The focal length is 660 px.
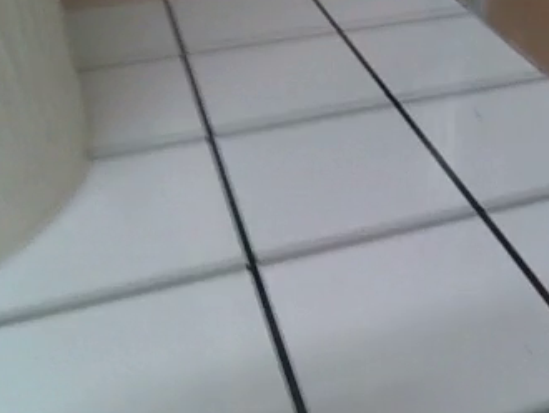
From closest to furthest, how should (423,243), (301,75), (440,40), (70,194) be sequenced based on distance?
(423,243), (70,194), (301,75), (440,40)

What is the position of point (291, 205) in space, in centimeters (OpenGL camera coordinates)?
(0.8, 0.0, -29.1)

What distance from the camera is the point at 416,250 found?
26.0cm

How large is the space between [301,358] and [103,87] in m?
0.232

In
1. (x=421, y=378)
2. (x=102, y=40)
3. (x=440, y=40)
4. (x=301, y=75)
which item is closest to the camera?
(x=421, y=378)

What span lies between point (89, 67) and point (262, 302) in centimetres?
23.0

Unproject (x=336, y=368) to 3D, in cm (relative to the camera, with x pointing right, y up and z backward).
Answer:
(2.1, -5.4, -21.7)

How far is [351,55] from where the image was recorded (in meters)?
0.407

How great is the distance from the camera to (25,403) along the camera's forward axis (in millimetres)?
219

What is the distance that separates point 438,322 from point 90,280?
0.134m

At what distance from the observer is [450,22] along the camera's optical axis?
438 millimetres

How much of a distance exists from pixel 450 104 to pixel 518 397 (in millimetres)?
192

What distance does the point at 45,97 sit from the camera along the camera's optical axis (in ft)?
0.919

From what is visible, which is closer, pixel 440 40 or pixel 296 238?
pixel 296 238

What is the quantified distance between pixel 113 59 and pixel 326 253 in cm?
22.3

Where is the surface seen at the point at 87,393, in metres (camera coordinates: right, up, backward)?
(-0.060, -0.061, -0.220)

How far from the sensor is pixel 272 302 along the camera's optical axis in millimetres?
245

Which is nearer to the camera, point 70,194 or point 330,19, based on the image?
point 70,194

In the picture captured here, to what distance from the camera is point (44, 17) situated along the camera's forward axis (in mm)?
278

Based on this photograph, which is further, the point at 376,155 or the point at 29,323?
the point at 376,155

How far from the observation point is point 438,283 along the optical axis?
0.244 metres

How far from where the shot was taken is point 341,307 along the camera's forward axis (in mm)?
239

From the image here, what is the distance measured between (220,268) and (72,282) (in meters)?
0.056
